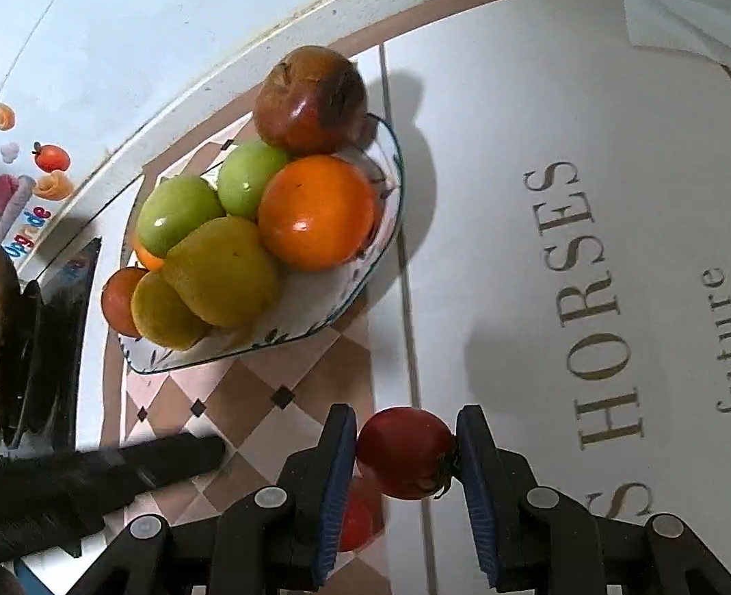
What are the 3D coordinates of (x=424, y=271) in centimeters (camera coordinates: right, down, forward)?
(3.0, -1.3, 21.3)

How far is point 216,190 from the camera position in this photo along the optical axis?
248 millimetres

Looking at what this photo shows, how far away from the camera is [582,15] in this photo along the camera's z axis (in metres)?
0.212

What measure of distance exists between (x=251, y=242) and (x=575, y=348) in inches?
6.48

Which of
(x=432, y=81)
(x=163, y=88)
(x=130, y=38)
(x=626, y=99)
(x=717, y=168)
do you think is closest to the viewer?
(x=717, y=168)

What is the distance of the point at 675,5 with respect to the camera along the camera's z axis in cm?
16.2

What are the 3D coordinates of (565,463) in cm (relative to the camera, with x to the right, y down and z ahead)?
(8.1, 6.8, 15.0)

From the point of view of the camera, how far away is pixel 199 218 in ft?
0.780

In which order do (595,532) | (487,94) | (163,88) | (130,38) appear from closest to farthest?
(595,532) < (487,94) < (130,38) < (163,88)

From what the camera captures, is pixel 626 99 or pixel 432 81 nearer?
pixel 626 99

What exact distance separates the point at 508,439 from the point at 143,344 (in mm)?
275

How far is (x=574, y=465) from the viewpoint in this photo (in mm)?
148

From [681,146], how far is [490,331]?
0.457 feet

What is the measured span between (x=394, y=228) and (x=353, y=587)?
18.0 cm

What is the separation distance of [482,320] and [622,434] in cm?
8.2

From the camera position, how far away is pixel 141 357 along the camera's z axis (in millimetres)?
289

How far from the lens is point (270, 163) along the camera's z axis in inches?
9.06

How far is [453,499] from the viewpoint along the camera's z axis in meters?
0.170

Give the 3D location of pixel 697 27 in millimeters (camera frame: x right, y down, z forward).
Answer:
(194, -169, 156)

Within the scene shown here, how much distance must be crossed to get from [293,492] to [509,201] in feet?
0.569

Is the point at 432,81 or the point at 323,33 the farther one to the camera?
the point at 323,33

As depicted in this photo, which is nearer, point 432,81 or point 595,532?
point 595,532

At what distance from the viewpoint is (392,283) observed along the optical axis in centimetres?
22.0
